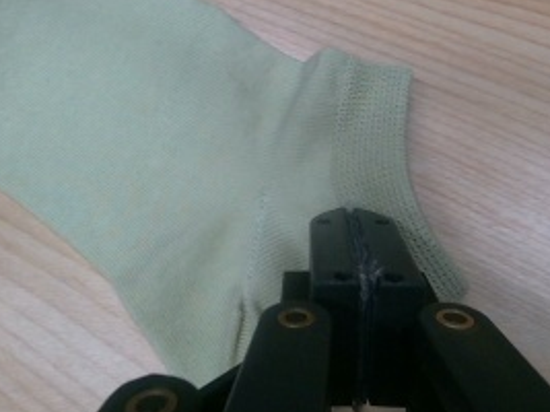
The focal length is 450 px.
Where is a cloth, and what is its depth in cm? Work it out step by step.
Pixel: (172, 141)
Edge pixels: (18, 199), (407, 71)
Size in the image = √((407 − 18)² + (199 − 71)²) = 410 px
Physical size ≈ 11.6 cm
Distance from the camera = focal length × physical size ÷ size in the image = 450 × 11.6 ÷ 410 = 12.7 cm
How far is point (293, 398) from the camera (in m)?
0.055
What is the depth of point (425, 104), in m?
0.121
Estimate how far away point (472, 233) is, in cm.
11.3
